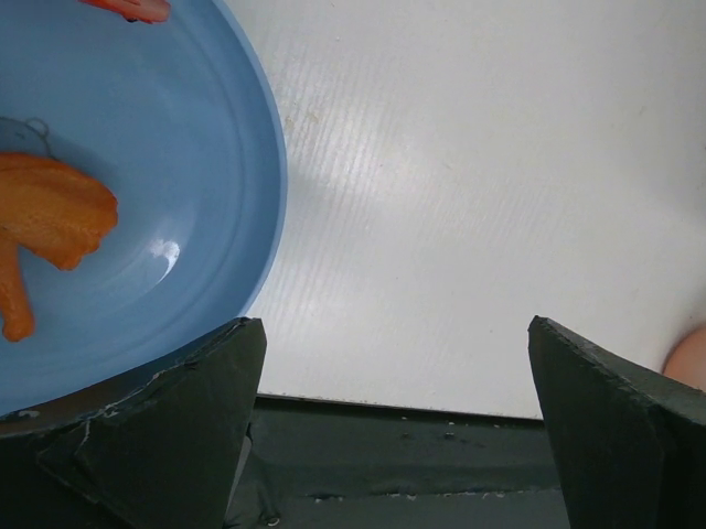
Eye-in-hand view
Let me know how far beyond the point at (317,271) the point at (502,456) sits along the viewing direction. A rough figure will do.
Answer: 113 mm
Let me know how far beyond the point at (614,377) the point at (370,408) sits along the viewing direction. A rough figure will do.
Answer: 212 mm
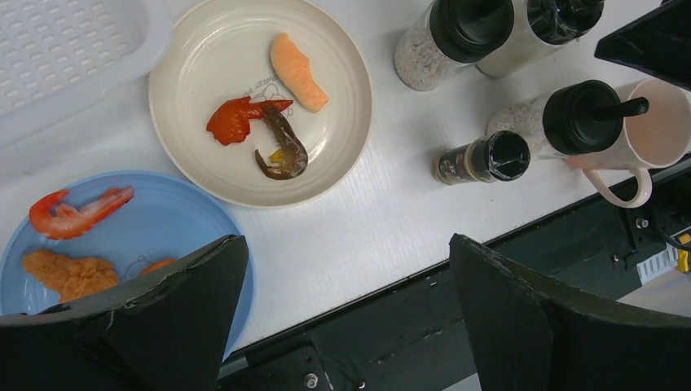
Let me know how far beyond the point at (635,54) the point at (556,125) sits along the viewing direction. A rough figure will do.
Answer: 71 mm
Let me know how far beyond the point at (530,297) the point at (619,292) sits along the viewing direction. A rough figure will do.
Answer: 359 mm
